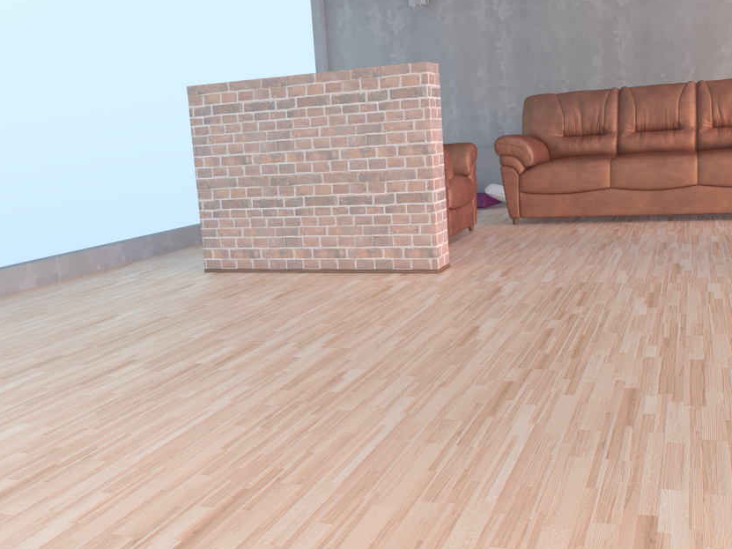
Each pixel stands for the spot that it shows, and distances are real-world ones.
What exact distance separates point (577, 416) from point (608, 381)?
291 millimetres

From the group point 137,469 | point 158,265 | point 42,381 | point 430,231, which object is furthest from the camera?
point 158,265

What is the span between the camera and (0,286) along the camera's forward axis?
4.20 meters

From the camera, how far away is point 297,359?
2.60m

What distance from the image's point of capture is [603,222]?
553 cm

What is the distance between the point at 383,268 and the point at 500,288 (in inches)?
31.1

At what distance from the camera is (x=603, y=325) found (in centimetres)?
275

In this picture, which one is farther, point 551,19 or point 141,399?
point 551,19

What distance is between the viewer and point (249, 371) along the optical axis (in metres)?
2.50

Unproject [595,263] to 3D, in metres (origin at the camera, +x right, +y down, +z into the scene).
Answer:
(1.17, -0.06, 3.98)

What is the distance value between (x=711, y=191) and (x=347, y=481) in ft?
14.2

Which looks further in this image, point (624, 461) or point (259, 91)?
point (259, 91)

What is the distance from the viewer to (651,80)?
6.78m

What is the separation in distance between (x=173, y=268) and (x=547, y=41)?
13.7 ft

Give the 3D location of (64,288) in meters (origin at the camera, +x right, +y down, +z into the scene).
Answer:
(-1.65, 0.08, 4.31)

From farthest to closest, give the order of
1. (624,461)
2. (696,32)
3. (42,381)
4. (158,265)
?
(696,32), (158,265), (42,381), (624,461)

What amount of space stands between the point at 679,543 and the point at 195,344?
1960 mm

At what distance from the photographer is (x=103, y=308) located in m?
3.67

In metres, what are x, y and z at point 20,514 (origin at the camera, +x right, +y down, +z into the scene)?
(-0.70, 0.49, 1.61)

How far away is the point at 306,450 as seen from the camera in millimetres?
1832

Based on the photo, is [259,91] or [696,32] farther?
[696,32]

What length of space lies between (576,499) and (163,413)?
1161 millimetres

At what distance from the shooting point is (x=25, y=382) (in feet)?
8.38
